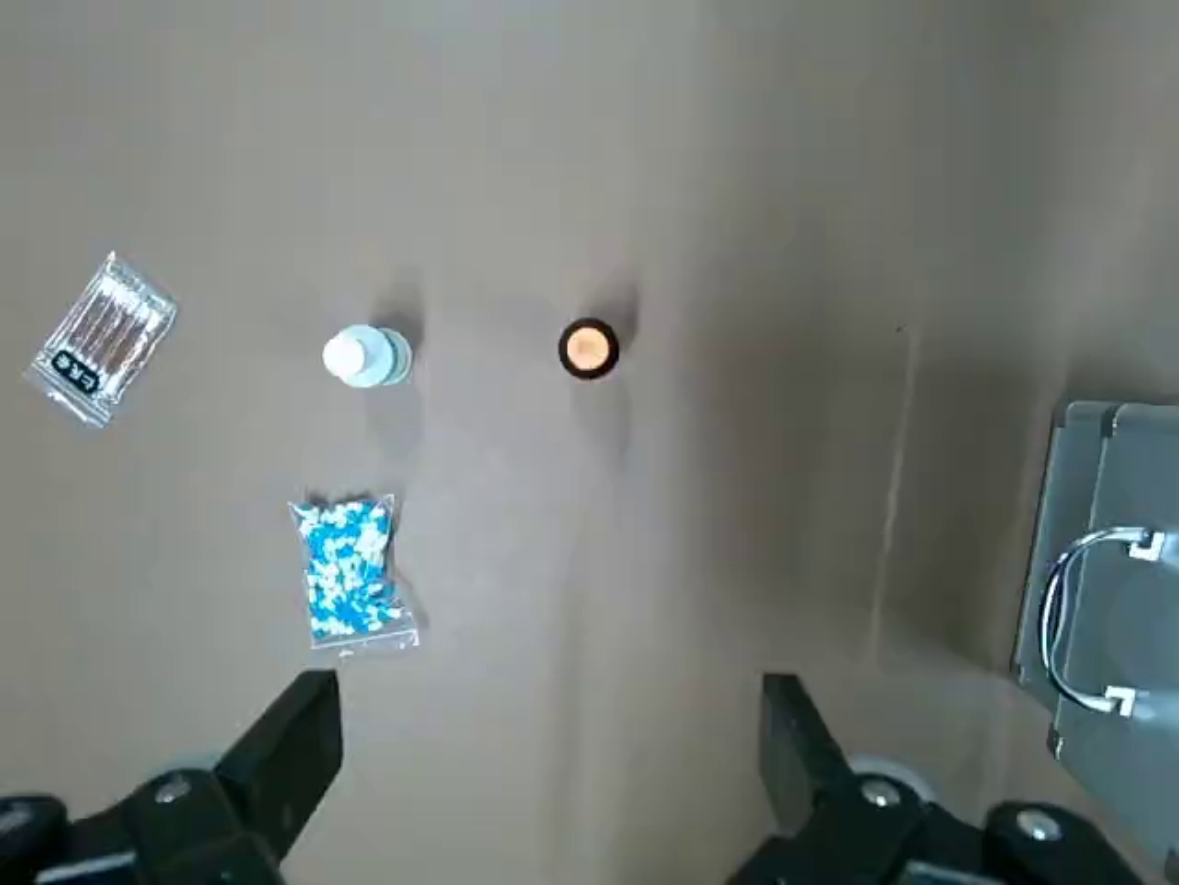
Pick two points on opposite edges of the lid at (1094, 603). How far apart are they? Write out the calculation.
Real size ≈ 28.2 cm
Endpoints: (1094, 399), (1094, 795)
Apparent size = 795 − 399 = 396 px
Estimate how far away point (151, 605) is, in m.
0.62
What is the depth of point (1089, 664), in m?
0.47
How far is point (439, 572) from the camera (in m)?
0.62
